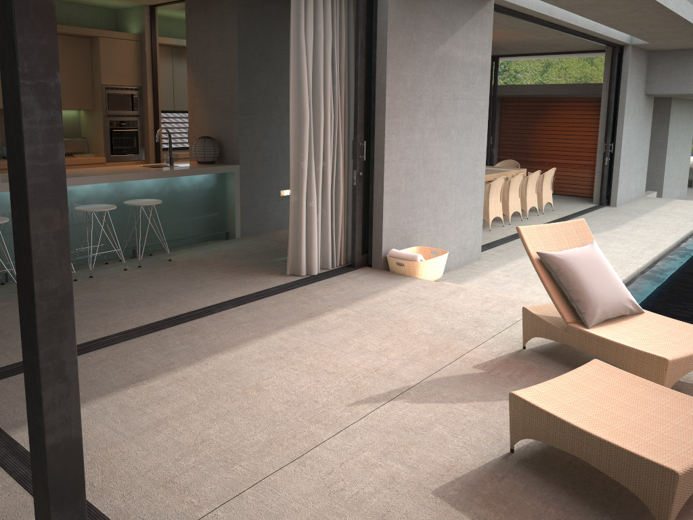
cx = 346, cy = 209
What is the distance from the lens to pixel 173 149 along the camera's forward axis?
974cm

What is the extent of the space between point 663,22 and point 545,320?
711 centimetres

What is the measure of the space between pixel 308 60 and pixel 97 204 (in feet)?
8.61

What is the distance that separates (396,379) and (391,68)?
3.25 metres

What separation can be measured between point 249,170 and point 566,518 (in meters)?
5.69

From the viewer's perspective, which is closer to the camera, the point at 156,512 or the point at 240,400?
the point at 156,512

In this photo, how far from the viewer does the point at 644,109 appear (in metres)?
13.2

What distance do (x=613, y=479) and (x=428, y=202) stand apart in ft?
14.3

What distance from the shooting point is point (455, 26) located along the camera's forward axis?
662 cm

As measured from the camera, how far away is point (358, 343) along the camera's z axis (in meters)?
4.12

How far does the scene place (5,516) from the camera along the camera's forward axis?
7.55 feet

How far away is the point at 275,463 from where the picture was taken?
8.88ft

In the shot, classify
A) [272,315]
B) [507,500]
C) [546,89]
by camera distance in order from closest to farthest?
[507,500], [272,315], [546,89]

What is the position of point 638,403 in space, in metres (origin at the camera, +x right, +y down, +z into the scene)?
(1.34, 0.89, 2.75)

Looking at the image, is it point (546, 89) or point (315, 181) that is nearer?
point (315, 181)

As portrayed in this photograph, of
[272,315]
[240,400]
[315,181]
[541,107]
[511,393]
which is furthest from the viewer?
[541,107]

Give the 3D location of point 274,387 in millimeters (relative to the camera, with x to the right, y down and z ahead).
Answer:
(-415, 1024, 3446)

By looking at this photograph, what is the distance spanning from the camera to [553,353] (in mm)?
3992

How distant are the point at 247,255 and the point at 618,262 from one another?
4765mm

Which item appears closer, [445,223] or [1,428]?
[1,428]

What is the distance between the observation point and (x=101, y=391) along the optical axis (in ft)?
11.0

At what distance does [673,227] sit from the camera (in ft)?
33.6

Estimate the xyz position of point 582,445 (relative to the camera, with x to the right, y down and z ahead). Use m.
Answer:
(0.98, 0.98, 2.49)
